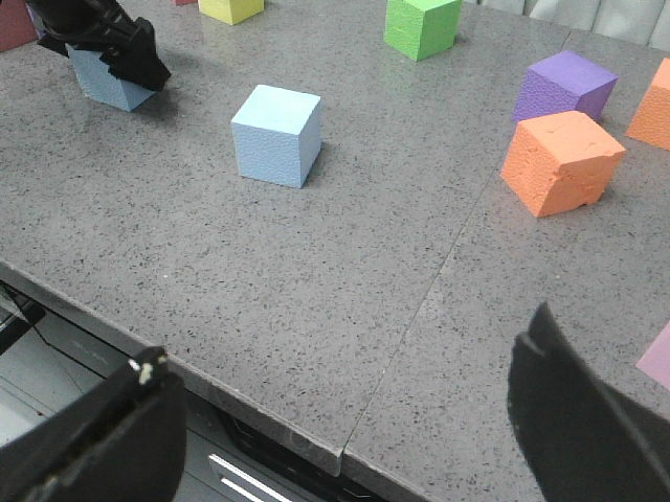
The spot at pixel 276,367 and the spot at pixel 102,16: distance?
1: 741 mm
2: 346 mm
2
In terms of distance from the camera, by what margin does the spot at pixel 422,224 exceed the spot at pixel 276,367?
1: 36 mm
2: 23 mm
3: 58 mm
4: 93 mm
4
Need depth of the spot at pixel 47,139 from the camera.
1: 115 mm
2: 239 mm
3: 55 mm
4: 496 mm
4
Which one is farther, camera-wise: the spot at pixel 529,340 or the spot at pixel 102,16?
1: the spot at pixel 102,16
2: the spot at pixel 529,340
1
